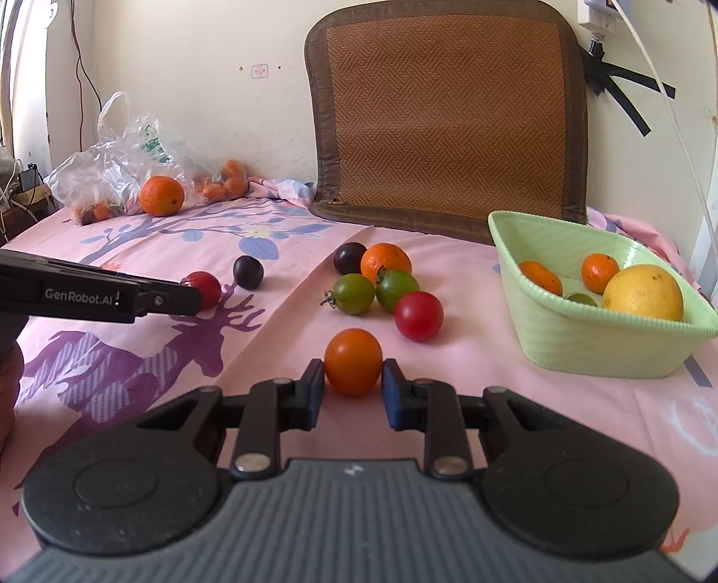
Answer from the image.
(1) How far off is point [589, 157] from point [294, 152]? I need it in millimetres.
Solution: 450 mm
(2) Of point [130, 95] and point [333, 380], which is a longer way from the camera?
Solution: It's point [130, 95].
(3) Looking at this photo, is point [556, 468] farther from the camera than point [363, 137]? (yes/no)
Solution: No
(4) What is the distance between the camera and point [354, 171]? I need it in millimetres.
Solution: I'd say 475 mm.
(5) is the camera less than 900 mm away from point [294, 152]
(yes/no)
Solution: Yes
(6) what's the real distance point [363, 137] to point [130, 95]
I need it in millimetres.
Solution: It comes to 574 mm.
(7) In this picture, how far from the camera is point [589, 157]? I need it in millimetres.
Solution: I'd estimate 348 mm.
